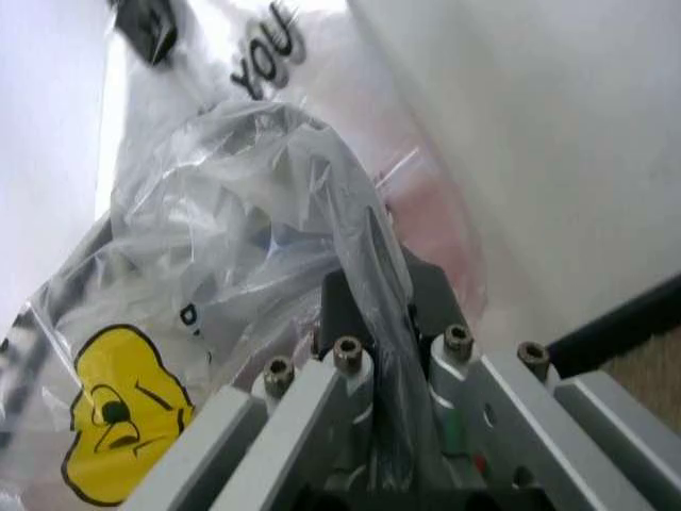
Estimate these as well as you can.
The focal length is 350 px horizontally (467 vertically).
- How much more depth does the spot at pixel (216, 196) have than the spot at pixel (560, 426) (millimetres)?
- 85 mm
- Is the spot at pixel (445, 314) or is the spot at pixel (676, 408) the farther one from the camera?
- the spot at pixel (676, 408)
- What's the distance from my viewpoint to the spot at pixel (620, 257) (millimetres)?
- 380 mm
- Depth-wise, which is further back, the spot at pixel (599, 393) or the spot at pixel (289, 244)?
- the spot at pixel (289, 244)
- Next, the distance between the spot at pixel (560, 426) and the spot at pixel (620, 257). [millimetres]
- 420 mm
